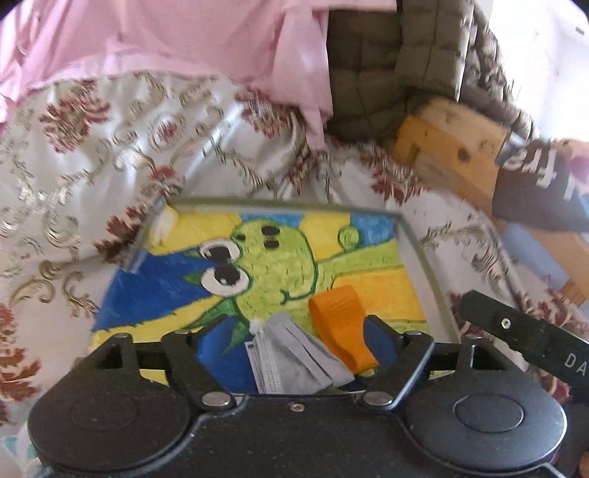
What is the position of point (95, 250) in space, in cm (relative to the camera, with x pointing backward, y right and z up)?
(-27.7, -25.4, 0.4)

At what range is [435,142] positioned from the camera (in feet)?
1.536

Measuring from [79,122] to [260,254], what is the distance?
1.281ft

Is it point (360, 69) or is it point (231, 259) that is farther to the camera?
point (360, 69)

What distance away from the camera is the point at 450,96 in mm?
385

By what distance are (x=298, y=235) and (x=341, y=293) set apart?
12.9 centimetres

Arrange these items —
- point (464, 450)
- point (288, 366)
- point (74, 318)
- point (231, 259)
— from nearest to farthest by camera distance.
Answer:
point (464, 450)
point (288, 366)
point (74, 318)
point (231, 259)

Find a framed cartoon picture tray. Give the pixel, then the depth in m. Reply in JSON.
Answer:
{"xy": [412, 250], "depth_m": 0.356}

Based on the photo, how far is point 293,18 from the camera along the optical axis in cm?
42.4

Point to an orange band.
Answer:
(340, 324)

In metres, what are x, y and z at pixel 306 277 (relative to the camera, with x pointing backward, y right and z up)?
(-0.328, 0.010, -0.028)

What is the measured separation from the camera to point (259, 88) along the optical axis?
52.1 cm

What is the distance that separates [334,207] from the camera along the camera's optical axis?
1.288ft

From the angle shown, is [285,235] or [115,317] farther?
[285,235]

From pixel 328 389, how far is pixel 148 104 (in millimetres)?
500

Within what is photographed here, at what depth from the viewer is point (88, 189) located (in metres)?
0.299

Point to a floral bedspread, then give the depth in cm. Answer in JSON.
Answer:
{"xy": [92, 165], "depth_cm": 30.9}

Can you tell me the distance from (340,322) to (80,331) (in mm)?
270

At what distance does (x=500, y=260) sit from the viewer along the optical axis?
0.288 meters

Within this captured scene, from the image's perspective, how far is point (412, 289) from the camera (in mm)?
331

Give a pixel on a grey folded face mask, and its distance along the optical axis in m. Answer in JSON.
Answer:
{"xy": [294, 353], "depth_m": 0.208}
